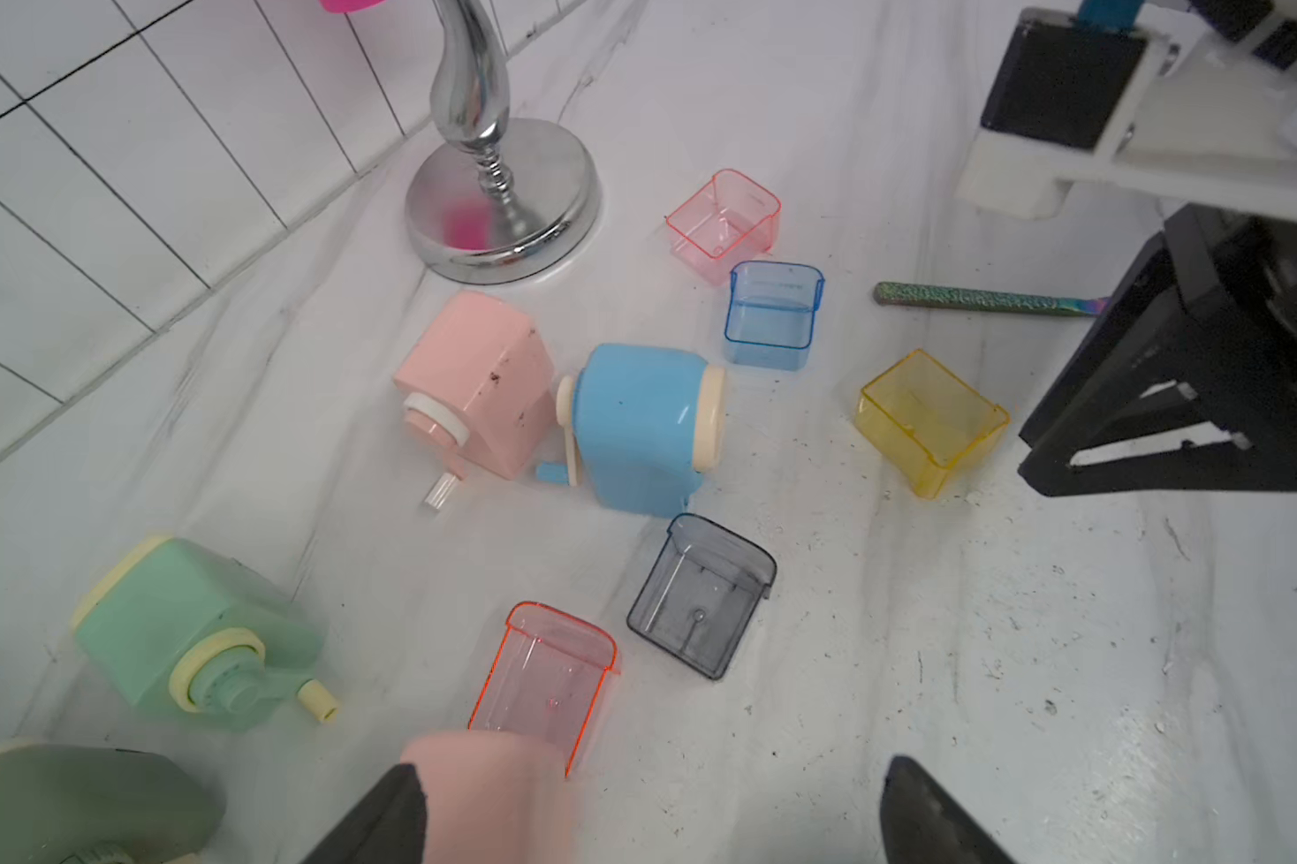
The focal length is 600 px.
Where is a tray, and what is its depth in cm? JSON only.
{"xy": [543, 682], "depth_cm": 29.1}
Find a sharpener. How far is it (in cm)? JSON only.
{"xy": [484, 850], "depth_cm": 19.4}
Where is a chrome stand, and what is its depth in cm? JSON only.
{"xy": [503, 200], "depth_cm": 42.5}
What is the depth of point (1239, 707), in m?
0.254
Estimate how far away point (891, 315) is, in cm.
36.7
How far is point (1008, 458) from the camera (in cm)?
31.7
